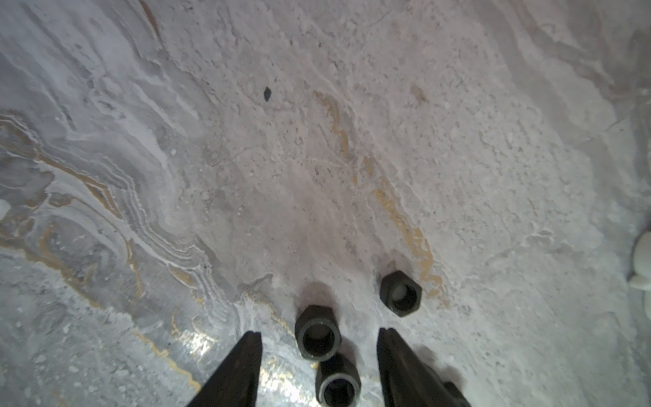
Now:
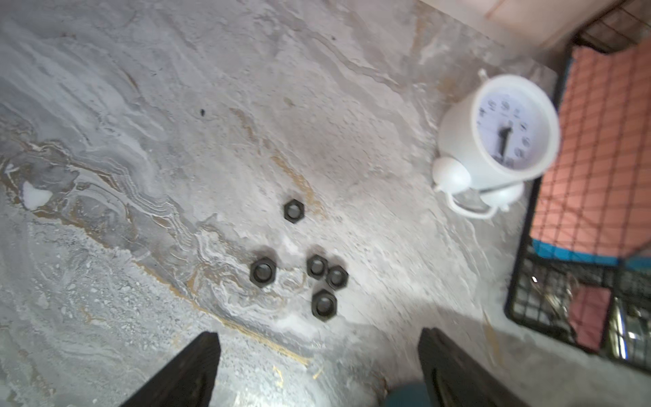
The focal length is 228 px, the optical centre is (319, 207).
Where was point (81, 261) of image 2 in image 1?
[55, 322]
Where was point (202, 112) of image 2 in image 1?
[267, 93]
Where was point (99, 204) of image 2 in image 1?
[85, 234]
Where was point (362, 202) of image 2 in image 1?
[508, 287]
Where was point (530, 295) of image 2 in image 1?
out of view
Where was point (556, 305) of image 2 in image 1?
out of view
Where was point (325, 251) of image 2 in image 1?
[435, 357]
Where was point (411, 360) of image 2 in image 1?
out of view
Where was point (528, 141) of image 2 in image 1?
out of view
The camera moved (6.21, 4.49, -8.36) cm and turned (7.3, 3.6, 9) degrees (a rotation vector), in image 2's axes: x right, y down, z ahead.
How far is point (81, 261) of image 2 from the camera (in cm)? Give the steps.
Match in image 1: (55, 322)
Lens distortion: small, but non-square pixels can throw off triangulation
Depth by eye ≈ 17.6 cm
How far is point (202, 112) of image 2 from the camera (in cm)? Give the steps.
Match in image 1: (267, 93)
Lens distortion: small, but non-square pixels can throw off triangulation
Depth by eye ≈ 19.6 cm
